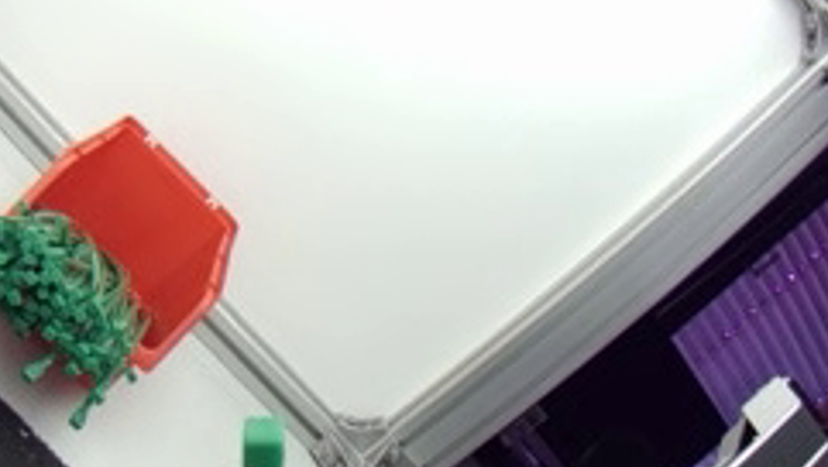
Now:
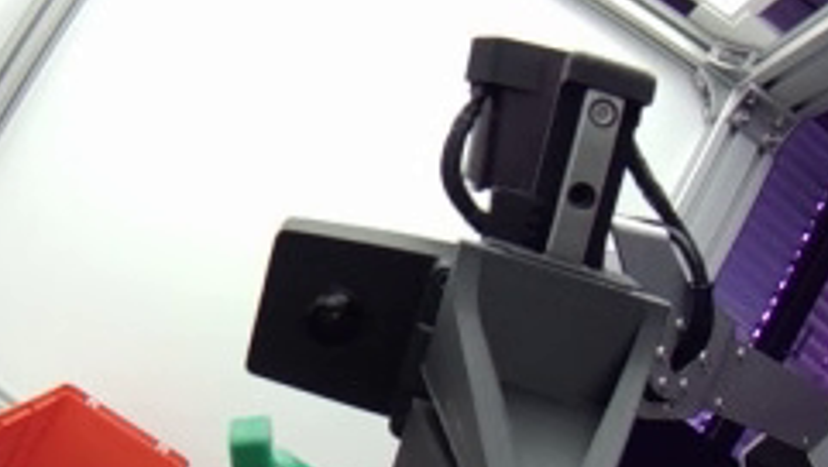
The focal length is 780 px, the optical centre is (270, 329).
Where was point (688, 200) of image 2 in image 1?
[766, 125]
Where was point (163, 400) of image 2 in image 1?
[210, 150]
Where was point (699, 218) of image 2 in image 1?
[768, 143]
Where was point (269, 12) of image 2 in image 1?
out of view
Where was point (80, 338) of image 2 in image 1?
[137, 68]
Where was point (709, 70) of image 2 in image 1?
[823, 17]
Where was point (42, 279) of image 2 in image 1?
out of view
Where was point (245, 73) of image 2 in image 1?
out of view
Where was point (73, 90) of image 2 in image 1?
out of view
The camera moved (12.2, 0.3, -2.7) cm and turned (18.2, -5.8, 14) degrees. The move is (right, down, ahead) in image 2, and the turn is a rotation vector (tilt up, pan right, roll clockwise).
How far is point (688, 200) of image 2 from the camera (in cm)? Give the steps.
In image 1: (766, 125)
Lens distortion: too large to triangulate
Estimated depth ≈ 71.3 cm
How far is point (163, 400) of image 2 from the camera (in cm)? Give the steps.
In image 1: (210, 150)
Lens distortion: small
Without the rotation = (210, 150) rotated by (-18.2, 5.8, -14) degrees = (279, 409)
Disparity in x = 279 − 163 = 116 px
Pixels from centre = 279 − 270 = 9 px
Depth = (focal length × move right − pixels from centre × move ahead) / disparity = (780 × 12.2 − 9 × (-2.7)) / 116 = (9516 − (-24.3)) / 116 = 9540.3 / 116 = 82.2 cm
